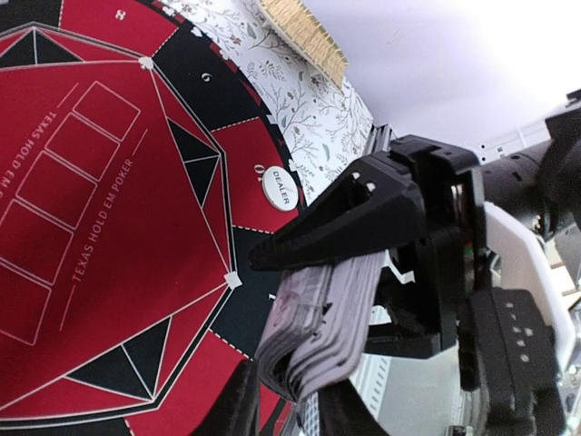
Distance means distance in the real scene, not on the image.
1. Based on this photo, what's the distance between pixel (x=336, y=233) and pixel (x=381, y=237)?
18 millimeters
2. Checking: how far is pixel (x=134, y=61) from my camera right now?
224 millimeters
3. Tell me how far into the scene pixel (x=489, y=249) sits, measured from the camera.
115 millimeters
